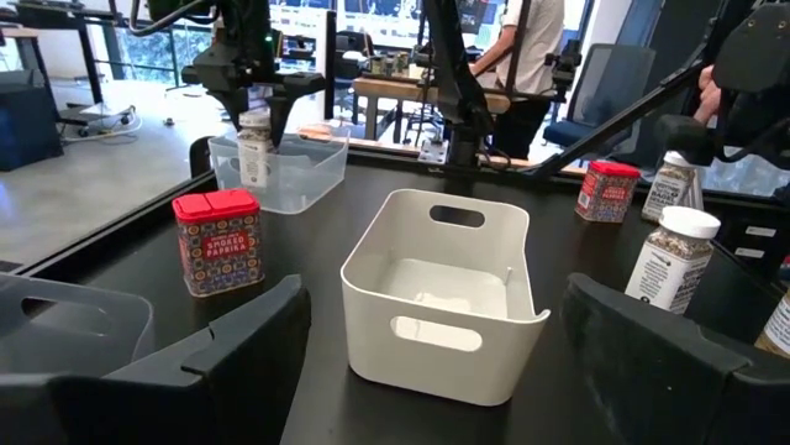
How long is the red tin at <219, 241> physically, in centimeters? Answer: About 10.1 cm
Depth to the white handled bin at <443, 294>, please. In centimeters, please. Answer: About 43.0 cm
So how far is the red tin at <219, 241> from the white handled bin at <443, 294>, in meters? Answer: About 0.232 m
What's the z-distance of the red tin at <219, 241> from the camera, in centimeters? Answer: About 37.3 cm
